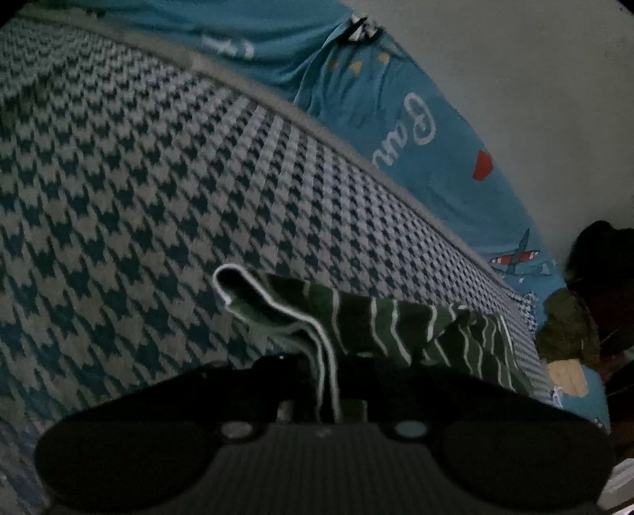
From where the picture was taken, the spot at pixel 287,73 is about 0.306 meters away.
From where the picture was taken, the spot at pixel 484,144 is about 0.499 meters away.
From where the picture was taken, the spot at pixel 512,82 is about 0.398 meters away.
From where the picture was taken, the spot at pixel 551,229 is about 0.725 meters away.
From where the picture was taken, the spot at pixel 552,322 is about 0.655 meters away.
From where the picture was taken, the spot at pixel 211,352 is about 0.145 meters away.
